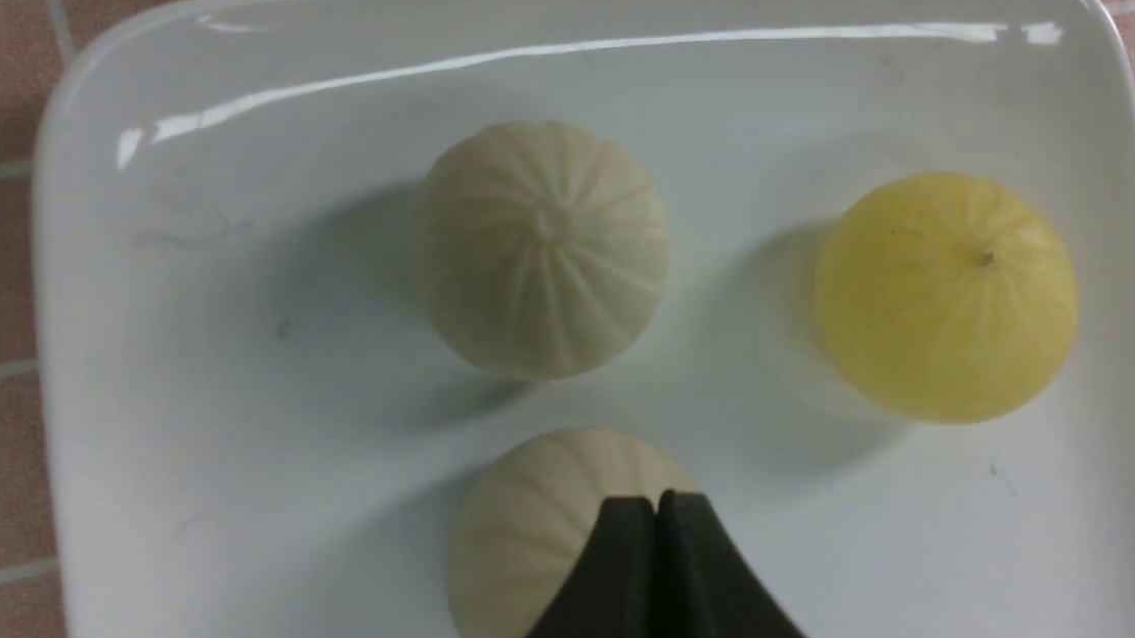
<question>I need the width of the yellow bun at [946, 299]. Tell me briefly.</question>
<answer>5.3cm, roughly.</answer>
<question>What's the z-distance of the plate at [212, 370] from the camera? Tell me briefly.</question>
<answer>The depth is 18.8cm.</answer>
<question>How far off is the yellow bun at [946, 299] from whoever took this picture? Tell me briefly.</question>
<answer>18.0cm.</answer>
